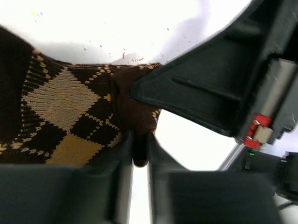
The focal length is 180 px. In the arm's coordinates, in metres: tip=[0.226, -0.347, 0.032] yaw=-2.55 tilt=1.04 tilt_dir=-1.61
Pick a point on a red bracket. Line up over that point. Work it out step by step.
Red bracket: at (255, 126)
Where the gripper would land: (140, 135)
Error right in the picture ≈ 0.010 m
Error up in the picture ≈ 0.016 m
Picture right, in the arm's axes = (cos(yaw), sin(yaw)) = (cos(-2.55), sin(-2.55)) = (-0.830, -0.558)
Picture up, in the arm's axes = (-sin(yaw), cos(yaw)) = (0.558, -0.830)
Move = error right × picture right + error up × picture up = 0.010 × (-0.830, -0.558) + 0.016 × (0.558, -0.830) = (0.001, -0.019) m
Target = tip + move = (0.226, -0.347) + (0.001, -0.019) = (0.227, -0.366) m
Length of the move = √(0.001² + (-0.019)²) = 0.019 m
Lined up already (within 0.02 m)? 0.019 < 0.02, so yes
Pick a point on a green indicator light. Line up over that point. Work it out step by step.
Green indicator light: at (251, 153)
Where the gripper would land: (140, 135)
Error right in the picture ≈ 0.307 m
Error up in the picture ≈ -0.088 m
Picture right, in the arm's axes = (cos(yaw), sin(yaw)) = (cos(-2.55), sin(-2.55)) = (-0.830, -0.558)
Picture up, in the arm's axes = (-sin(yaw), cos(yaw)) = (0.558, -0.830)
Move = error right × picture right + error up × picture up = 0.307 × (-0.830, -0.558) + (-0.088) × (0.558, -0.830) = (-0.304, -0.098) m
Target = tip + move = (0.226, -0.347) + (-0.304, -0.098) = (-0.078, -0.445) m
Length of the move = √((-0.304)² + (-0.098)²) = 0.319 m
Lined up already (within 0.02 m)? 0.319 ≥ 0.02, so no
